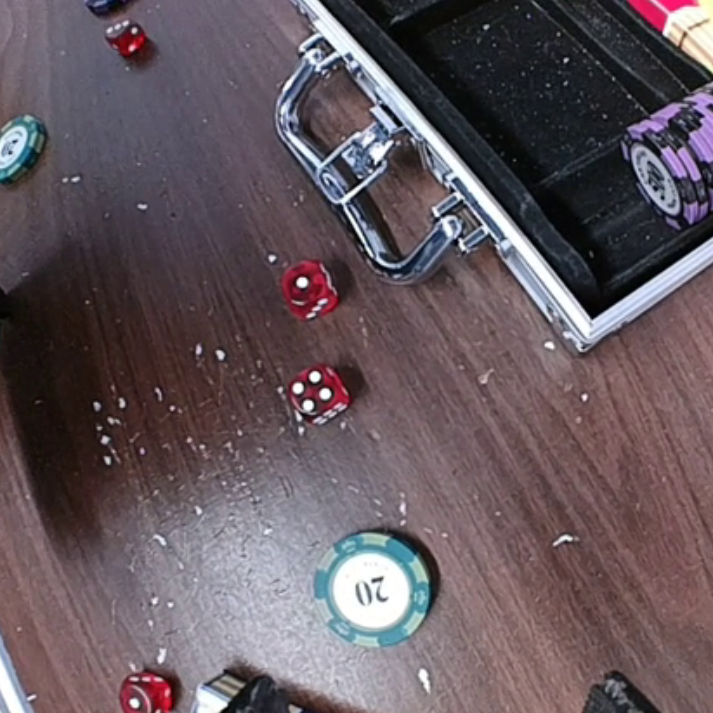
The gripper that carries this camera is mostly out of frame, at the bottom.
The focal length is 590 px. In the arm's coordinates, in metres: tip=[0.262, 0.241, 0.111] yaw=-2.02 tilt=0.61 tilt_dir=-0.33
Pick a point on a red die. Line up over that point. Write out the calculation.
Red die: pixel (320, 396)
Going straight down, the gripper lands at: (461, 609)
Error right in the picture ≈ -0.044 m
Error up in the picture ≈ 0.072 m
Picture right, in the arm's axes = (cos(yaw), sin(yaw)) = (cos(-2.02), sin(-2.02)) = (-0.434, -0.901)
Picture up, in the arm's axes = (-sin(yaw), cos(yaw)) = (0.901, -0.434)
Move = error right × picture right + error up × picture up = -0.044 × (-0.434, -0.901) + 0.072 × (0.901, -0.434) = (0.084, 0.008) m
Goal = tip + move = (0.262, 0.241) + (0.084, 0.008) = (0.346, 0.249) m
Length of the move = √(0.084² + 0.008²) = 0.084 m
Lined up before moving (within 0.02 m)? 0.084 ≥ 0.02, so no
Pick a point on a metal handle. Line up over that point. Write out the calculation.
Metal handle: pixel (366, 151)
Going straight down, the gripper lands at: (461, 609)
Error right in the picture ≈ -0.028 m
Error up in the picture ≈ 0.159 m
Picture right, in the arm's axes = (cos(yaw), sin(yaw)) = (cos(-2.02), sin(-2.02)) = (-0.434, -0.901)
Picture up, in the arm's axes = (-sin(yaw), cos(yaw)) = (0.901, -0.434)
Move = error right × picture right + error up × picture up = -0.028 × (-0.434, -0.901) + 0.159 × (0.901, -0.434) = (0.155, -0.044) m
Goal = tip + move = (0.262, 0.241) + (0.155, -0.044) = (0.417, 0.197) m
Length of the move = √(0.155² + (-0.044)²) = 0.161 m
Lined up before moving (within 0.02 m)? 0.161 ≥ 0.02, so no
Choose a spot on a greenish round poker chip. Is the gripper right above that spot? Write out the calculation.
Greenish round poker chip: pixel (373, 590)
Going straight down, the gripper lands at: (461, 609)
Error right in the picture ≈ -0.028 m
Error up in the picture ≈ 0.008 m
Picture right, in the arm's axes = (cos(yaw), sin(yaw)) = (cos(-2.02), sin(-2.02)) = (-0.434, -0.901)
Picture up, in the arm's axes = (-sin(yaw), cos(yaw)) = (0.901, -0.434)
Move = error right × picture right + error up × picture up = -0.028 × (-0.434, -0.901) + 0.008 × (0.901, -0.434) = (0.019, 0.022) m
Goal = tip + move = (0.262, 0.241) + (0.019, 0.022) = (0.281, 0.263) m
Length of the move = √(0.019² + 0.022²) = 0.029 m
Lined up (within 0.02 m)? 0.029 ≥ 0.02, so no
